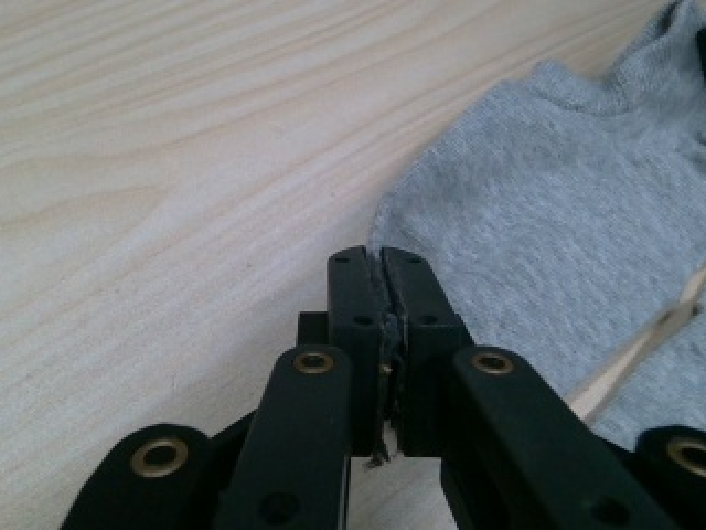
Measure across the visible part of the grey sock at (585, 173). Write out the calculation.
Actual span ≈ 7.7 cm
Opposite edges: (499, 87), (690, 278)
Span in the image = sqrt((690 - 499)^2 + (278 - 87)^2) = 270 px
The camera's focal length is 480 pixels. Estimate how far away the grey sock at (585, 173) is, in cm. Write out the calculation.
Depth = focal length * actual span / span in the image = 480 * 7.7 / 270 = 13.7 cm
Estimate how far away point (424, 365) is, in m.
0.076
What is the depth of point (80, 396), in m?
0.105
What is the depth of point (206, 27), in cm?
16.4
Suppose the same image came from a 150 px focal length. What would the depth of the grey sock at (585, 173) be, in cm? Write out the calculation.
Depth = focal length * actual span / span in the image = 150 * 7.7 / 270 = 4.3 cm
